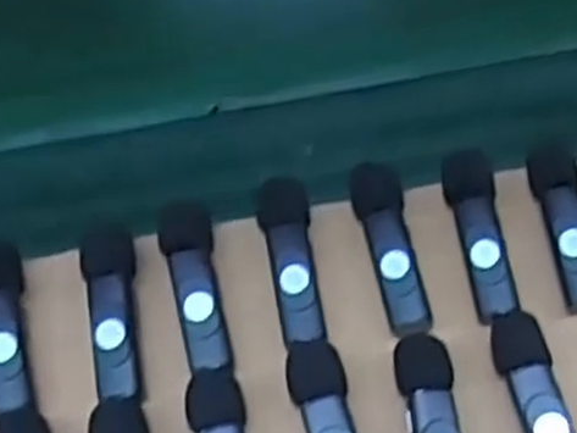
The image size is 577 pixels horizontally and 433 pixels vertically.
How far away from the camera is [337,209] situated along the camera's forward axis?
34.4 cm

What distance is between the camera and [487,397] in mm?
304

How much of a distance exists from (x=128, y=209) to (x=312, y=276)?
0.335 ft

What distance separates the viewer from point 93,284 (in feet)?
1.089

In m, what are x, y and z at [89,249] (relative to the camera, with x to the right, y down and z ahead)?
(-0.071, 0.012, 0.338)

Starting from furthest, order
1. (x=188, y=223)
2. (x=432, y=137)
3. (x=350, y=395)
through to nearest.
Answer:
(x=432, y=137) > (x=188, y=223) > (x=350, y=395)

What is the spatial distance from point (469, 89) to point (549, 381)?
14.9 cm

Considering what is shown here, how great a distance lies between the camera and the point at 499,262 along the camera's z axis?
322 millimetres

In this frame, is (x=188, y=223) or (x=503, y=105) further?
(x=503, y=105)

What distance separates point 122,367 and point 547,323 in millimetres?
146

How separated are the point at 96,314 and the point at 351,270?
3.53 inches

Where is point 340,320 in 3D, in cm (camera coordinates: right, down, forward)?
(1.8, 3.6, 32.3)

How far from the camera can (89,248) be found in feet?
1.108

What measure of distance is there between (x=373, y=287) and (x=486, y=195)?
0.054 meters

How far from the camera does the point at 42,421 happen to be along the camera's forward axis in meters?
0.316

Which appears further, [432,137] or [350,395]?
[432,137]

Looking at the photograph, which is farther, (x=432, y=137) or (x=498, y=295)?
(x=432, y=137)

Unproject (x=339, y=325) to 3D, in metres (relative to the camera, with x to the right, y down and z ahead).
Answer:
(0.018, 0.037, 0.322)

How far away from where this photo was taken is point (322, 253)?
33.6 cm

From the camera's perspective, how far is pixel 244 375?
320 mm

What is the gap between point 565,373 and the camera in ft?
1.020

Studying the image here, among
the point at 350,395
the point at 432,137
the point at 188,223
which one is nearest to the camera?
the point at 350,395

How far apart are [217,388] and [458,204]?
0.108 metres
